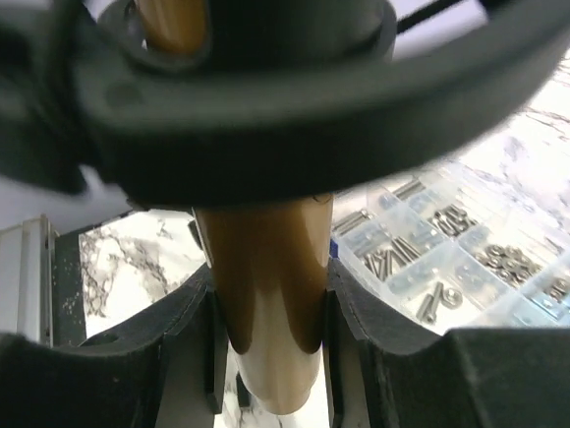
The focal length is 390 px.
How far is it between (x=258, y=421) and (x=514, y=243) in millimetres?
241

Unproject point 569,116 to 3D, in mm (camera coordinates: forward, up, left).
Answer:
(423, 109, -320)

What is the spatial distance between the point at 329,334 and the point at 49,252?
359 mm

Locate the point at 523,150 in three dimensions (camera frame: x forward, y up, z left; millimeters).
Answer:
(393, 66, -247)

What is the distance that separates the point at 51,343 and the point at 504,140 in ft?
1.54

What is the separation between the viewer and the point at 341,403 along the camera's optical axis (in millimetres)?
96

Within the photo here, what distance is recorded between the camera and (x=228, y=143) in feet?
0.15

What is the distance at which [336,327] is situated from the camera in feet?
0.33

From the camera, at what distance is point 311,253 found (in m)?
0.09

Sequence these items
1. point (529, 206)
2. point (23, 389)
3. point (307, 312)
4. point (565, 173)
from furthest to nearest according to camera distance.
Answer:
1. point (565, 173)
2. point (529, 206)
3. point (307, 312)
4. point (23, 389)

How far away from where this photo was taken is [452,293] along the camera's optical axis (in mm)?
286

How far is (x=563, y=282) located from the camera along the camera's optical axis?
0.28 meters

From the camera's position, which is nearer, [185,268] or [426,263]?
[426,263]

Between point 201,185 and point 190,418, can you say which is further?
point 190,418

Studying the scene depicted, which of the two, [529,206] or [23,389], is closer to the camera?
[23,389]

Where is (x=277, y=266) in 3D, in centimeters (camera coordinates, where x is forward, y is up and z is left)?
(9.0, -1.2, 0.2)

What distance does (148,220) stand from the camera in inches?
15.42

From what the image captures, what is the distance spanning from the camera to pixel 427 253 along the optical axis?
311 millimetres

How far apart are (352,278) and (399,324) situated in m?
0.04

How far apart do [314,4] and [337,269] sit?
0.296ft

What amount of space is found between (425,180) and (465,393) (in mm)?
365

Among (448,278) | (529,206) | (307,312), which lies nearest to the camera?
(307,312)

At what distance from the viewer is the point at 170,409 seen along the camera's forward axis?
2.88 inches
